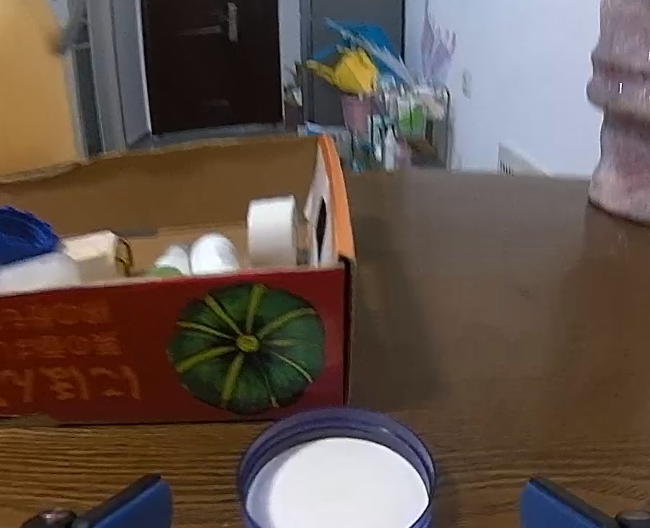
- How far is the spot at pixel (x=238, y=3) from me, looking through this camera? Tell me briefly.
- About 4.155 meters.
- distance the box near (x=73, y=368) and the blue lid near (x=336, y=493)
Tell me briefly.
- Somewhere around 0.123 meters.
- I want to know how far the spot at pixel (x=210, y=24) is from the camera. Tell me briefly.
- 4.219 meters from the camera.
